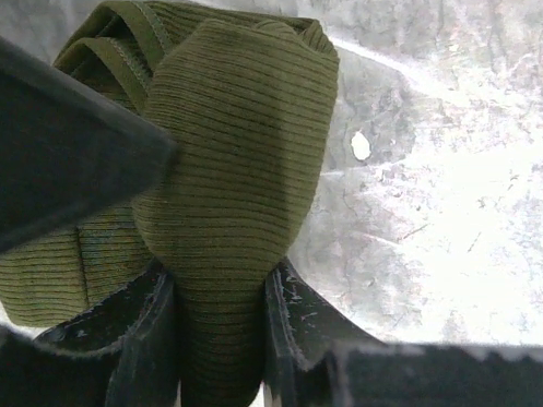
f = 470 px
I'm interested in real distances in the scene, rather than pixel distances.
A straight line from point (420, 218) to point (178, 82) would be 89 millimetres long.
Of point (420, 218) and point (251, 174), the more remote from the camera is point (420, 218).
Out of point (349, 152) and point (178, 82), closest to the camera is point (178, 82).
The distance from point (12, 296) to point (538, 301) is 169 millimetres.
Taking depth into account, point (70, 16) and point (349, 152) are 93 millimetres apart.
